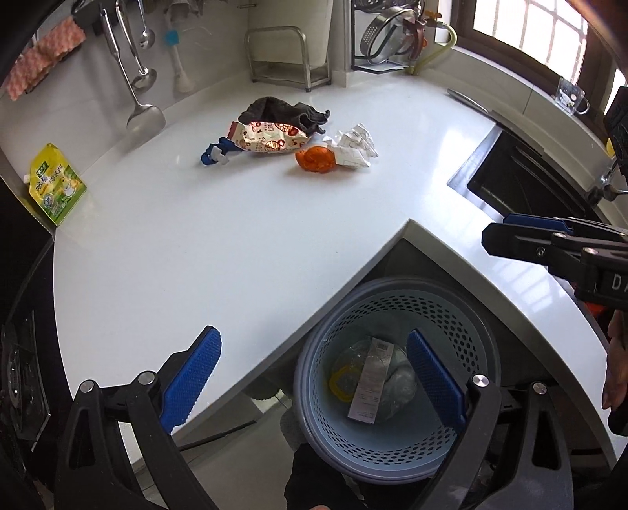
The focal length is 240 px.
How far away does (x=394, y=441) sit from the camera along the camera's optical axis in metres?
0.29

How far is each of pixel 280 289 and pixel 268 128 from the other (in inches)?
8.73

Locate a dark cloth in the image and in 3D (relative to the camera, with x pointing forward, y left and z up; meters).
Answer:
[283,110], at (0.305, 0.046, 0.226)

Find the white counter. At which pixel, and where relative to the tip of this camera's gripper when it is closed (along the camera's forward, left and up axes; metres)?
(196, 235), offset (0.127, 0.137, 0.066)

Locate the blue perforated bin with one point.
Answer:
(463, 314)

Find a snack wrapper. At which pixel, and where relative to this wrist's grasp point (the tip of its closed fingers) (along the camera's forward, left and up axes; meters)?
[271,137], offset (0.159, 0.057, 0.203)

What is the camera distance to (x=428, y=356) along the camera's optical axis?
8.9cm

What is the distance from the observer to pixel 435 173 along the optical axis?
0.952 ft

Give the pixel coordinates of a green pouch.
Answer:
[57, 184]

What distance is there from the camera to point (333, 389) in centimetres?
44.1

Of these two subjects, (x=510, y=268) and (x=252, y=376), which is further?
(x=510, y=268)

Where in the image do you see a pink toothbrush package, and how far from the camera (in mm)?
(371,381), 436 mm

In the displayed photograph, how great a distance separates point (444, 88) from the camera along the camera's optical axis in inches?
19.18

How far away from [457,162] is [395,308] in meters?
0.25

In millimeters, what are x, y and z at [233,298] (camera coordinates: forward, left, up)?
(218, 77, -34)

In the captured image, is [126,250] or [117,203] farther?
[117,203]

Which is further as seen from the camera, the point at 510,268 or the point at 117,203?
the point at 117,203

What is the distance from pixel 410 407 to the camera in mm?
394

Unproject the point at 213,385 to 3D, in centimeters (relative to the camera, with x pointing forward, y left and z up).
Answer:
(17.8, 8.8, -10.8)

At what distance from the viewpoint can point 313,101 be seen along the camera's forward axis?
41.5 centimetres

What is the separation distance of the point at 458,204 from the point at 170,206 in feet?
1.27

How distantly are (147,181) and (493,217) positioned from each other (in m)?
0.54

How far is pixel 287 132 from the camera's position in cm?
29.7
